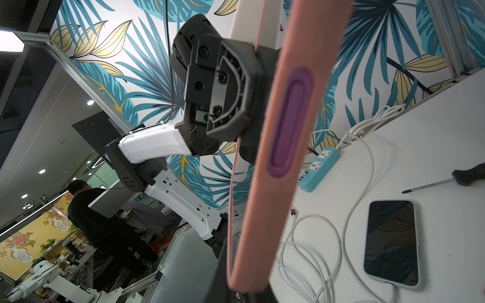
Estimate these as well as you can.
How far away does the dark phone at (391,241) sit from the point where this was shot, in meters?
0.303 meters.
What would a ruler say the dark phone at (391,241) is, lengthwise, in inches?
5.6 inches.
